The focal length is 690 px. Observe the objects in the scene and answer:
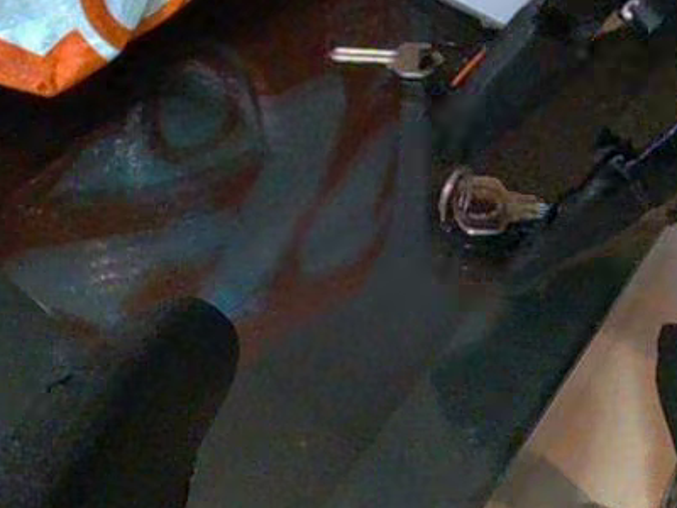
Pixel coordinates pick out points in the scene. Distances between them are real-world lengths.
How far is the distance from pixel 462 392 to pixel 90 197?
0.161 meters

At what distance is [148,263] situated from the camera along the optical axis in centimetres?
25.2

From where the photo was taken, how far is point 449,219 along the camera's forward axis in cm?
23.8

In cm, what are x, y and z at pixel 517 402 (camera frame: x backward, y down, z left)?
(-21.2, 4.8, -5.7)

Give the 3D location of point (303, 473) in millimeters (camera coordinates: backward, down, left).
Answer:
(-208, 68, 11)

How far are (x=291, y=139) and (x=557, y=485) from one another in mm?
585

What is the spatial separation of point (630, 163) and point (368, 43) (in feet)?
0.509

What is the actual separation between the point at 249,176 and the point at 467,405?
0.395ft

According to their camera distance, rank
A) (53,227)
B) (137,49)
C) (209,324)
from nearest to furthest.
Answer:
1. (209,324)
2. (53,227)
3. (137,49)

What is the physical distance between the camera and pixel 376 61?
28.7 centimetres

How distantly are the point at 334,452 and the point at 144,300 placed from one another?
0.287ft

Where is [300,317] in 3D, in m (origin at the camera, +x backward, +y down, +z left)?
(-0.234, 0.022, 0.013)

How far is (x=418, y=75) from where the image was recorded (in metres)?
0.276

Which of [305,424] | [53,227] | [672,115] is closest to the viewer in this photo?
[672,115]

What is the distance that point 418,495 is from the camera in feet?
0.661

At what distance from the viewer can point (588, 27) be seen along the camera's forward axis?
0.184 metres

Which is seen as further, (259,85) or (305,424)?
(259,85)

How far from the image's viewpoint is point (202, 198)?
0.264m

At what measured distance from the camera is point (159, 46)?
30.9cm

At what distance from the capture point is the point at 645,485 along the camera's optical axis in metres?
0.700

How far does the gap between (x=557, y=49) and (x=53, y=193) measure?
194 mm

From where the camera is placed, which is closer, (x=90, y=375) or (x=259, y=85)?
(x=90, y=375)
